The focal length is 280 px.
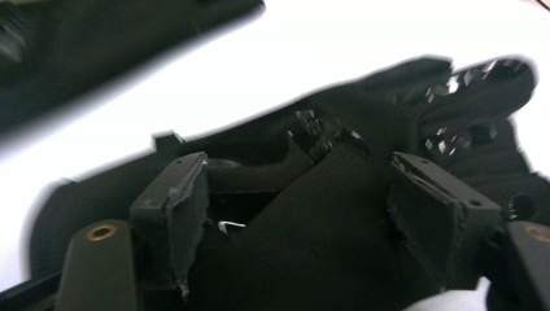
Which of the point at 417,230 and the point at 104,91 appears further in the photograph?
the point at 104,91

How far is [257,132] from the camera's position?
115 mm

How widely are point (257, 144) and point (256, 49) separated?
83 millimetres

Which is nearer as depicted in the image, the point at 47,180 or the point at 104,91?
the point at 47,180

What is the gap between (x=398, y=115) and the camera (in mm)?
112

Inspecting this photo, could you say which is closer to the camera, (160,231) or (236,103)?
(160,231)

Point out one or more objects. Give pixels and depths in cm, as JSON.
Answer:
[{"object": "black glove", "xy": [337, 214], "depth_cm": 9.3}]

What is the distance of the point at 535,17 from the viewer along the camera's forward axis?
18.5 cm

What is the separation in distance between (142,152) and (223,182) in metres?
0.062

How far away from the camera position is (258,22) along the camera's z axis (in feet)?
0.597

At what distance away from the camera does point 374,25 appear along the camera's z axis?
18.2 cm

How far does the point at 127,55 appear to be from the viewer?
154 millimetres

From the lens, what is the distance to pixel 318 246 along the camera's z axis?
8.9 centimetres

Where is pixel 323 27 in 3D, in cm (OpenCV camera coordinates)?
(3.1, -8.2, 18.0)

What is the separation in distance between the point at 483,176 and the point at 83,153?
0.572 feet

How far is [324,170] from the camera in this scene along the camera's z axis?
3.92 inches

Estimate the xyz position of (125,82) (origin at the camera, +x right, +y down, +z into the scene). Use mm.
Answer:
(-83, -41, 157)

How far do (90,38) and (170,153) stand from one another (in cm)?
9.2
